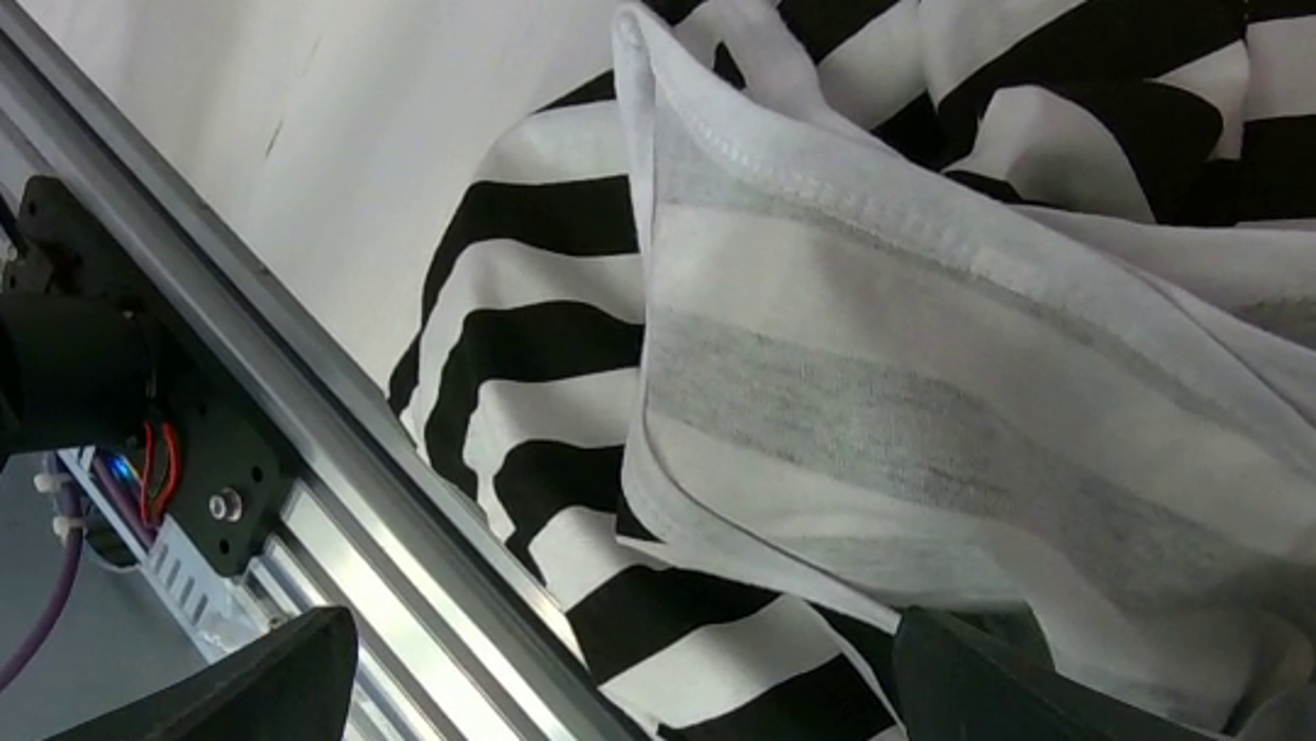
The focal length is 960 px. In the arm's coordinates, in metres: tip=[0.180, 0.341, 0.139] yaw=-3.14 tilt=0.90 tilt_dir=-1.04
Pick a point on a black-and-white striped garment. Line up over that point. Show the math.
Black-and-white striped garment: at (1163, 69)
Spot straight below the gripper: (744, 583)
Error right in the picture ≈ 0.065 m
Error up in the picture ≈ 0.097 m
Picture right, in the arm's axes = (cos(yaw), sin(yaw)) = (cos(-3.14), sin(-3.14)) = (-1.000, -0.002)
Picture up, in the arm's axes = (-sin(yaw), cos(yaw)) = (0.002, -1.000)
Move = error right × picture right + error up × picture up = 0.065 × (-1.000, -0.002) + 0.097 × (0.002, -1.000) = (-0.065, -0.097) m
New position = tip + move = (0.180, 0.341) + (-0.065, -0.097) = (0.115, 0.244) m
Distance to move = √((-0.065)² + (-0.097)²) = 0.117 m
Lined up already (within 0.02 m)? 0.117 ≥ 0.02, so no
